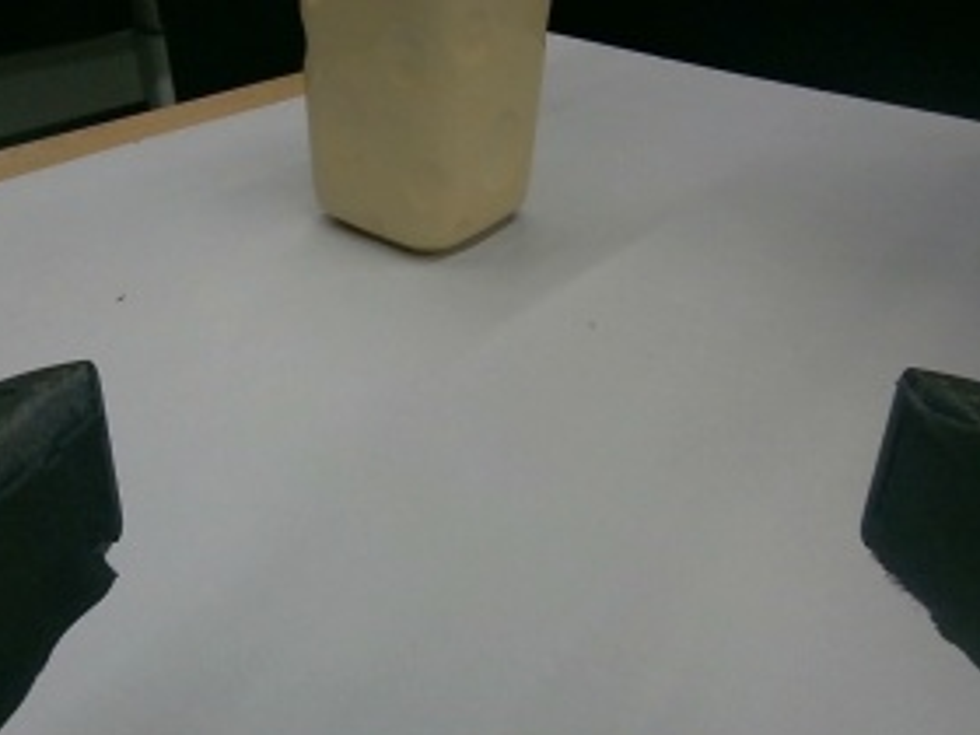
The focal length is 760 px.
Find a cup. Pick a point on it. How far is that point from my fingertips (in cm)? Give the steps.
Where the fingertips would meet: at (502, 470), depth ≈ 11.4 cm
Cup: at (428, 106), depth ≈ 28.8 cm
Ahead = object depth - fingertip depth = 28.8 - 11.4 = 17.4 cm
Right of the fingertips ≈ -1.3 cm
Down from the fingertips ≈ -12.7 cm
Straight-line distance = sqrt(ahead^2 + right^2 + down^2) = sqrt(17.4^2 + (-1.3)^2 + (-12.7)^2) = 21.6 cm
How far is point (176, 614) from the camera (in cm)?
18.8
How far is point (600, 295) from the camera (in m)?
0.316
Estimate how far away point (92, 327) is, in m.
0.285
